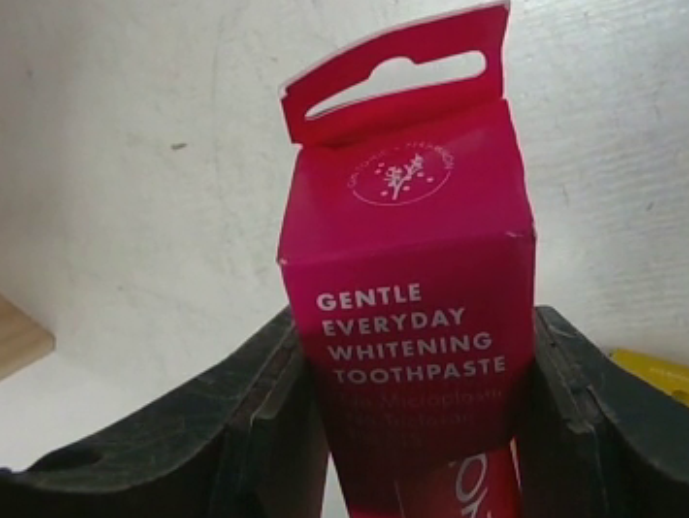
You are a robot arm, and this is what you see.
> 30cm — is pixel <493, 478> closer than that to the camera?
Yes.
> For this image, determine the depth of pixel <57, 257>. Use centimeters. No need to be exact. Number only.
54
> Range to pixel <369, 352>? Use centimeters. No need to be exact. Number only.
11
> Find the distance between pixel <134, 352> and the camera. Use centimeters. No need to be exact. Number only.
53
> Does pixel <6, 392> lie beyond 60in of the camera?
No.
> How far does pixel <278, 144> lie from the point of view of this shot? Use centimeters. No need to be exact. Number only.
40
